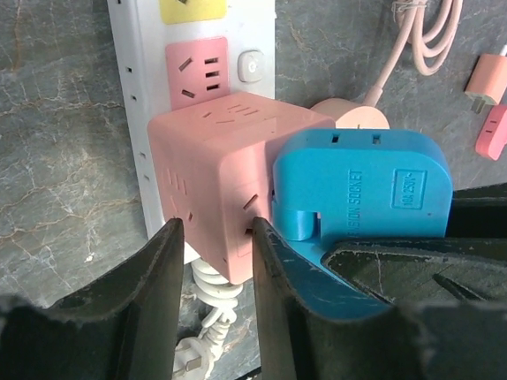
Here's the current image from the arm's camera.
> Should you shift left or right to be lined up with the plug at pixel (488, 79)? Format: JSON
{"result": "right"}
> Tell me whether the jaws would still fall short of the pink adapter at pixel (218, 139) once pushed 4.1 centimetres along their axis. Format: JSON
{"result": false}
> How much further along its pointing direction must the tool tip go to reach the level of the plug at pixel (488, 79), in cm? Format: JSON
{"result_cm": 24.8}
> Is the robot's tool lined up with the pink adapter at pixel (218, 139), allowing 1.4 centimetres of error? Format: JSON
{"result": false}
